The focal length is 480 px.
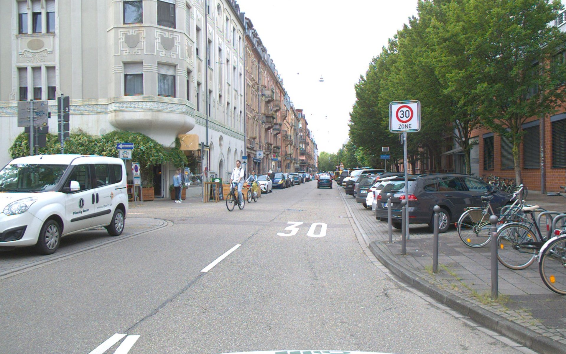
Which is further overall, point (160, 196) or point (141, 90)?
point (160, 196)

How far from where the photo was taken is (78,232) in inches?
387

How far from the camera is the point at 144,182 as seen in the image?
26.5 m

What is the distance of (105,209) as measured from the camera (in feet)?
35.4

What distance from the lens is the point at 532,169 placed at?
26.3 m

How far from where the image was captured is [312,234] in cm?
1259

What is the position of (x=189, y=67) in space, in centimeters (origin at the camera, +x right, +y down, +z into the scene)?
(-570, -590, 2781)

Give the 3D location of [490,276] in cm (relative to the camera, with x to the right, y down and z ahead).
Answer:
(277, 133, 652)

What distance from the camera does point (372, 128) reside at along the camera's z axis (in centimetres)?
4454

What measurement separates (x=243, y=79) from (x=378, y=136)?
51.0 ft

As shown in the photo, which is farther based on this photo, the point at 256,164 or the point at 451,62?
the point at 256,164

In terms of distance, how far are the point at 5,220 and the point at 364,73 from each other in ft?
131

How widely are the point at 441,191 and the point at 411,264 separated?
523 centimetres

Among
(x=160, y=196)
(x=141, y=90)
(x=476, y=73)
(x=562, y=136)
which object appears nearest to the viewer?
(x=476, y=73)

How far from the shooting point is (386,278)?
7.25 meters

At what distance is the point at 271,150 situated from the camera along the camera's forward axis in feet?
218

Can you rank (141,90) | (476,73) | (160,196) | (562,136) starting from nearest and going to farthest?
(476,73) → (562,136) → (141,90) → (160,196)

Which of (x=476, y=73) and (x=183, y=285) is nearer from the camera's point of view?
(x=183, y=285)

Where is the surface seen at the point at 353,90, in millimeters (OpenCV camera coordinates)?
(6510, -7804, 46772)

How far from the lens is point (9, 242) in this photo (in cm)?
817

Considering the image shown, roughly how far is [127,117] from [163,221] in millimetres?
12004

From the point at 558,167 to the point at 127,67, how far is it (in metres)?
22.7

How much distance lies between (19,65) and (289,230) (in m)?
21.7
